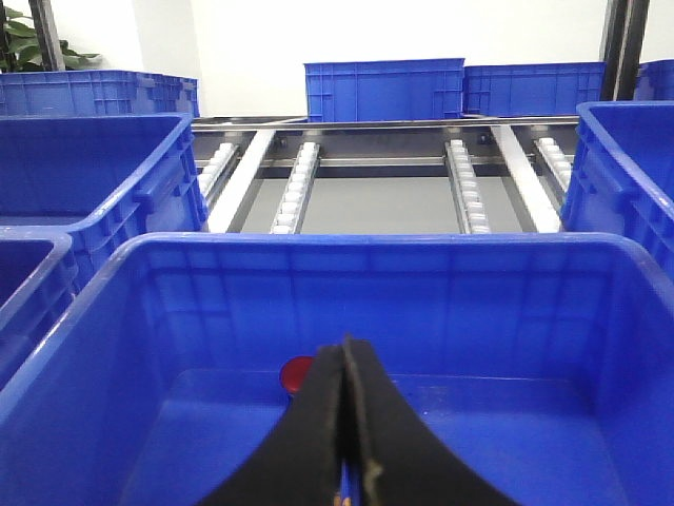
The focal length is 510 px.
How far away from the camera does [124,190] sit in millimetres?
522

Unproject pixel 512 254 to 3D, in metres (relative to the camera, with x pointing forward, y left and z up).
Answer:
(0.418, -0.139, -0.010)

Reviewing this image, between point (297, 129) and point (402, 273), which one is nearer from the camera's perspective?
point (402, 273)

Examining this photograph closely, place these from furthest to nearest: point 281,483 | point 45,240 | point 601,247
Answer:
point 45,240 → point 601,247 → point 281,483

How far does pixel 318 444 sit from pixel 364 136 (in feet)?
3.172

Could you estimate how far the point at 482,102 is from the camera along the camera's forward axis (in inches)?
60.04

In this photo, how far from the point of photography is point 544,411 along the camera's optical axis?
459mm

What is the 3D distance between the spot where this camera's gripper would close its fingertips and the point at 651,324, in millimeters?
327

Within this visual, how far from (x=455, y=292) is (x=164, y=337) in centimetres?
27.0

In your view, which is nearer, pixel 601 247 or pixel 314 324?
pixel 601 247

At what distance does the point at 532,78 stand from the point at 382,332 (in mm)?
1264

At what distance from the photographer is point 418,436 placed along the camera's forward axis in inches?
3.04

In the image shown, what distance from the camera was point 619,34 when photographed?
1.516 metres

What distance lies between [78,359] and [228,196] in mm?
477

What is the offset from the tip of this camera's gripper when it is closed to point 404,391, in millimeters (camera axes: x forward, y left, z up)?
(367, -59, -108)

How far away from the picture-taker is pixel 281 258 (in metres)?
0.437

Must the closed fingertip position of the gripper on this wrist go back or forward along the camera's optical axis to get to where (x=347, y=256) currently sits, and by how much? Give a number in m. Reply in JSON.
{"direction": "forward", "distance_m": 0.312}

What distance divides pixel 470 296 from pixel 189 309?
25.4 cm

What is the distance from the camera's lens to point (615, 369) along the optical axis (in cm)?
41.3

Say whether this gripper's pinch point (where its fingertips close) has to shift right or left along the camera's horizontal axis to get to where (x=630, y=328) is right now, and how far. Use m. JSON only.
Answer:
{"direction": "right", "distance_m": 0.216}

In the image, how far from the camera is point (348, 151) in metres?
1.028

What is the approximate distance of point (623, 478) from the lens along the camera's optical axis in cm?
39.6

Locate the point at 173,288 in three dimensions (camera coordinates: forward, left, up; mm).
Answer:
(465, 151, -41)

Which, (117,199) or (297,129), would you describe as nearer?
(117,199)

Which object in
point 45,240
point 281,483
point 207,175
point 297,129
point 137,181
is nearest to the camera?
point 281,483

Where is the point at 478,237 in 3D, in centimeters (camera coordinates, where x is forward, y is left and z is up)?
(41.8, -11.1, 0.4)

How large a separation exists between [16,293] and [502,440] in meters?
0.402
